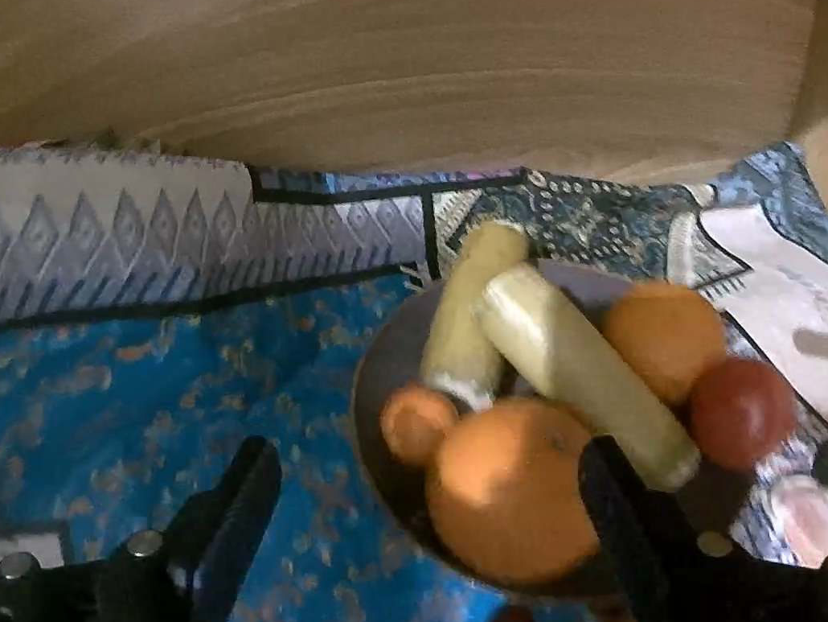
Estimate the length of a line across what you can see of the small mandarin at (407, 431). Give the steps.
Physical size ~ 3.0 cm
Edges: (392, 453), (435, 392)
Size in pixels = sqrt((435 - 392)**2 + (453 - 392)**2) = 75 px
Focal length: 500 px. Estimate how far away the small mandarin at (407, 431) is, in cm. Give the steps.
Distance from the camera = focal length * physical size / size in pixels = 500 * 3.0 / 75 = 20.0 cm
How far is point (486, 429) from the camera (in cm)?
15.4
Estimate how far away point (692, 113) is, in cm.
33.2
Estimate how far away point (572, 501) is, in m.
0.14
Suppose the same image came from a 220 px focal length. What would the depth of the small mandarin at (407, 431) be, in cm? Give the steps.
Distance from the camera = focal length * physical size / size in pixels = 220 * 3.0 / 75 = 8.8 cm
